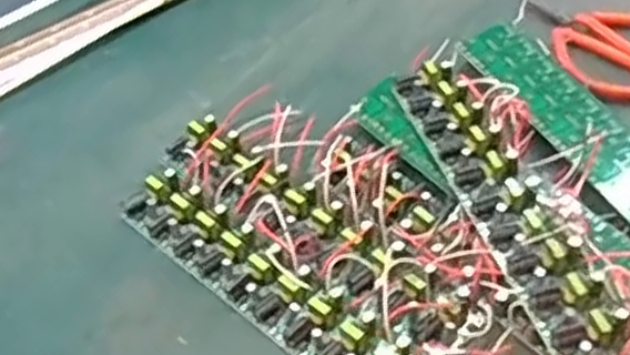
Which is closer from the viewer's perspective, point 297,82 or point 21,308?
point 21,308

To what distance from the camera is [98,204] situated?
1.561ft

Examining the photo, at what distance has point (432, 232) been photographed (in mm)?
433

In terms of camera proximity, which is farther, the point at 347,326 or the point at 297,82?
the point at 297,82

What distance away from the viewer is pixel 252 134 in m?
0.49

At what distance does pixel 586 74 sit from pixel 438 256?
0.565ft

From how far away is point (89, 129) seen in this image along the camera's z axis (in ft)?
1.71

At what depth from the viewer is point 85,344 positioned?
415 millimetres

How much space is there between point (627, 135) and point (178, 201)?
0.776 feet

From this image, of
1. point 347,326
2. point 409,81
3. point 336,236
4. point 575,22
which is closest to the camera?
point 347,326

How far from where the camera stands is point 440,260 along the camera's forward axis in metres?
0.42

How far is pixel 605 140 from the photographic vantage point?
0.46 meters

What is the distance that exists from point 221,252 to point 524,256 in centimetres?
14.5

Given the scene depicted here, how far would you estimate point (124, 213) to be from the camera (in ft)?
1.54

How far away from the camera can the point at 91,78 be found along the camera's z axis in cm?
55.5

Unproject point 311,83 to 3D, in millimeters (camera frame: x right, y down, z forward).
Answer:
(-2, -58, 552)

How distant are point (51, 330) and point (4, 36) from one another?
0.25 metres

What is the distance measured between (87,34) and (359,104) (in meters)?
0.20

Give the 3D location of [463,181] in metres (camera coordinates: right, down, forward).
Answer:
(0.074, 0.002, 0.439)

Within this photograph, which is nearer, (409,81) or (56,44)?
(409,81)

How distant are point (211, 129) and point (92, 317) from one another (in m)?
0.13

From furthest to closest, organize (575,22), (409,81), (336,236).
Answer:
(575,22) > (409,81) > (336,236)

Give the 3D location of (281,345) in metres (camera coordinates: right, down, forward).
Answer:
(-0.015, 0.077, 0.403)
